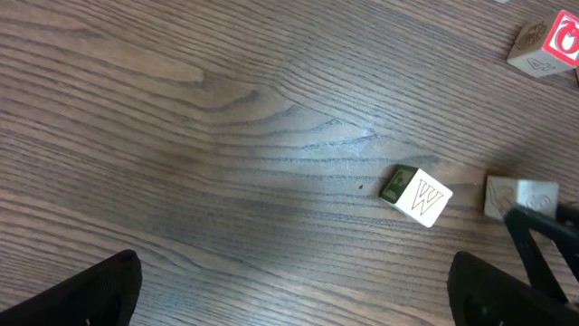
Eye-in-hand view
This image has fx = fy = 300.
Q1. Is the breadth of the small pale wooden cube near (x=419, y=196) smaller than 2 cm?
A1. No.

